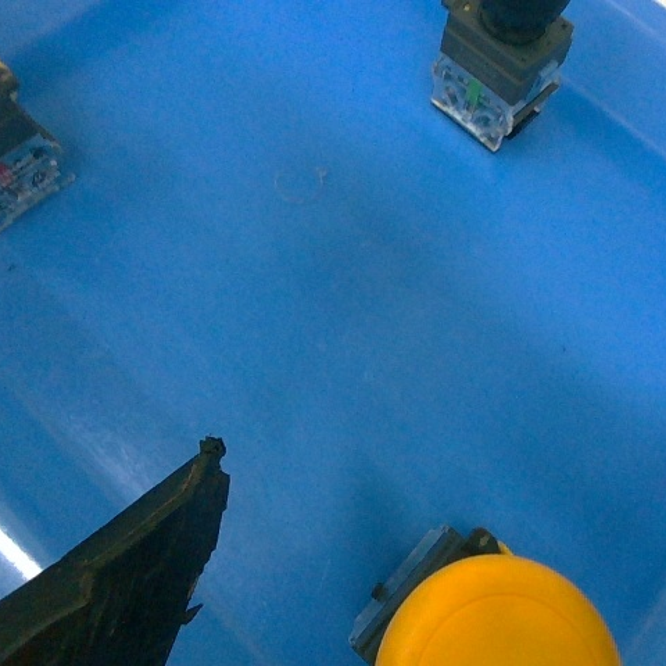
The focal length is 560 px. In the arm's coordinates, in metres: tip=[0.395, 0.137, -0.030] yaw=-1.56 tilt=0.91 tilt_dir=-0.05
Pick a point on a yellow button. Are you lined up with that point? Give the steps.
Yellow button: pixel (484, 623)
Going straight down, the gripper lands at: (417, 509)
Offset right in the picture ≈ 0.003 m
Offset up in the picture ≈ -0.023 m
Picture right, in the arm's axes = (cos(yaw), sin(yaw)) = (cos(-1.56), sin(-1.56)) = (0.011, -1.000)
Picture up, in the arm's axes = (-sin(yaw), cos(yaw)) = (1.000, 0.011)
Move = offset right × picture right + offset up × picture up = 0.003 × (0.011, -1.000) + (-0.023) × (1.000, 0.011) = (-0.023, -0.003) m
New position = tip + move = (0.395, 0.137) + (-0.023, -0.003) = (0.372, 0.134) m
Distance to move = √((-0.023)² + (-0.003)²) = 0.023 m
Lined up (within 0.02 m)? 0.023 ≥ 0.02, so no
